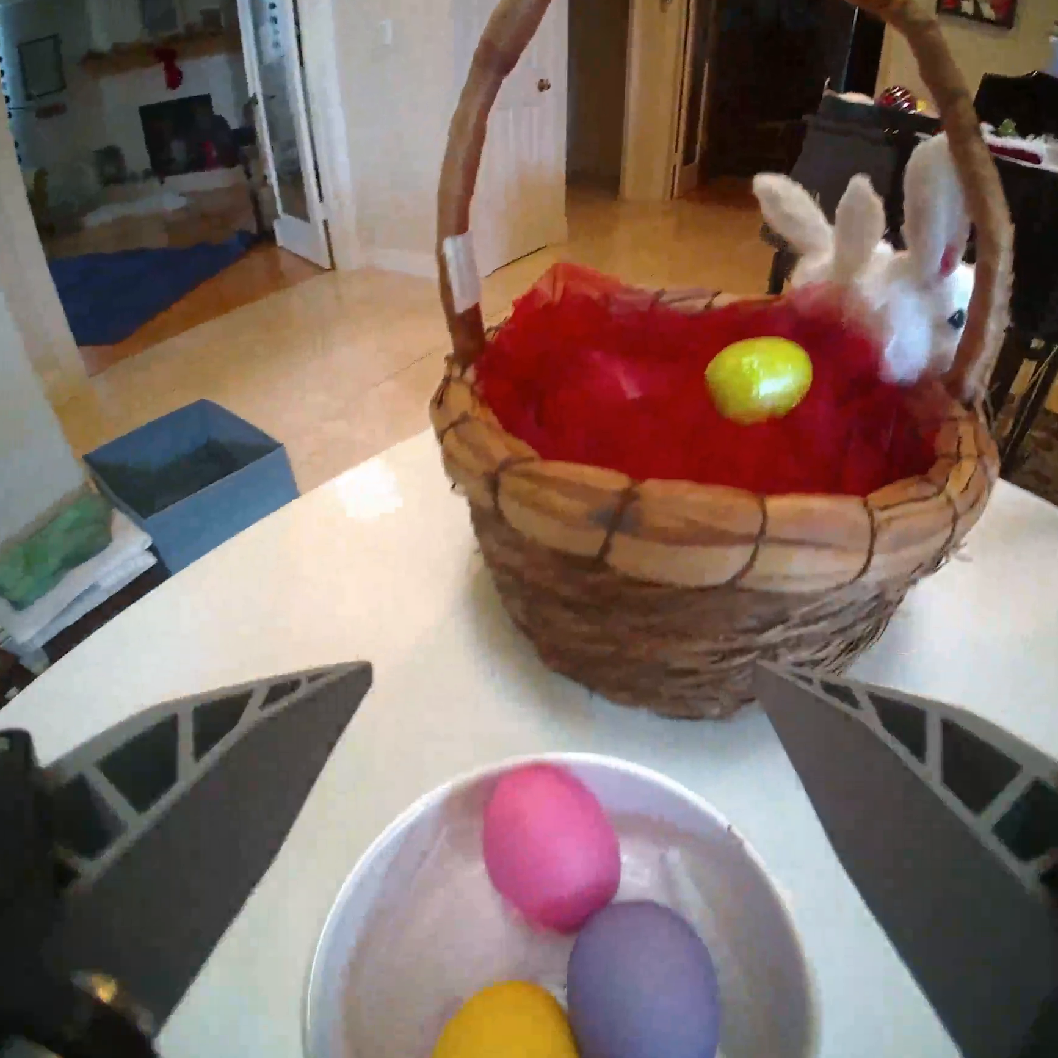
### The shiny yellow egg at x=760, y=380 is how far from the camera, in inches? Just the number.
9.0

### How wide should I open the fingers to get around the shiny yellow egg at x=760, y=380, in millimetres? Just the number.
43

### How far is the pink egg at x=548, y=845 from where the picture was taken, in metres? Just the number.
0.163

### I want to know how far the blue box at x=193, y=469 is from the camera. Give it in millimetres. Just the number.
1409

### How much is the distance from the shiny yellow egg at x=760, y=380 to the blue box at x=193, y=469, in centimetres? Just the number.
154.1

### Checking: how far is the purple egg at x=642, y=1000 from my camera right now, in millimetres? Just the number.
134

